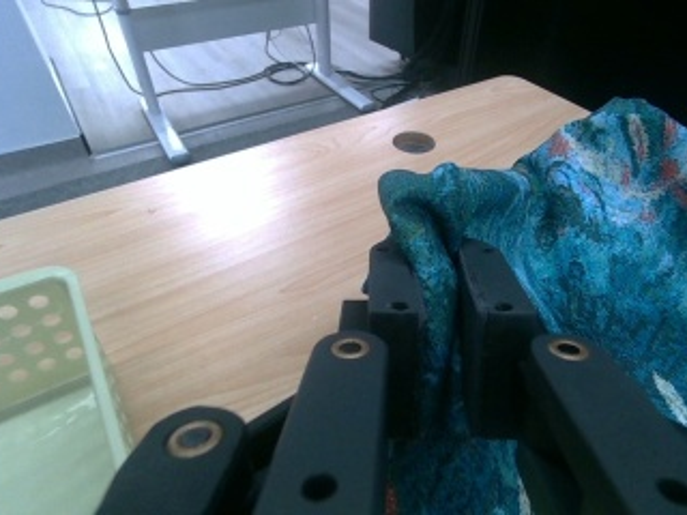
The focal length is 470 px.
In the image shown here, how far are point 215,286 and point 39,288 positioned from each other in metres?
0.123

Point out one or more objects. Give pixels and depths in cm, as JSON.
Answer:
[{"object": "fabric", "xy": [662, 247], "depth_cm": 15.1}]

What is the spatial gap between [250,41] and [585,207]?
8.629 feet

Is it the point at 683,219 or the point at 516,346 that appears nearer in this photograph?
the point at 516,346

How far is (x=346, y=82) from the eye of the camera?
6.789 ft

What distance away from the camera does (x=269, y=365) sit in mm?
319

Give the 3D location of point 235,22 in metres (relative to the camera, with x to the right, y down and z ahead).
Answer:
(-0.409, -0.899, 1.808)

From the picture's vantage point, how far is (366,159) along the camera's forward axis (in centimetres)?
50.2

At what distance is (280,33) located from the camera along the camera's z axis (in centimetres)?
239.8

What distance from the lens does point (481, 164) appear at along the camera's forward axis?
0.494m

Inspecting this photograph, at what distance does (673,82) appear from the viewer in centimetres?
107.9

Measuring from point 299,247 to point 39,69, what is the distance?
1.509 meters

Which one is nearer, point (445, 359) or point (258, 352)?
point (445, 359)

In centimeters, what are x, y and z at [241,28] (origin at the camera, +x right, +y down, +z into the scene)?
(-39.1, -88.8, 183.6)

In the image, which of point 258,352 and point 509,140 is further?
point 509,140

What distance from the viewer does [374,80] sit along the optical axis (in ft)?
6.890

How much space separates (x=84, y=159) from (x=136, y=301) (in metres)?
1.539

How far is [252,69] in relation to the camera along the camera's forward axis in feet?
7.260
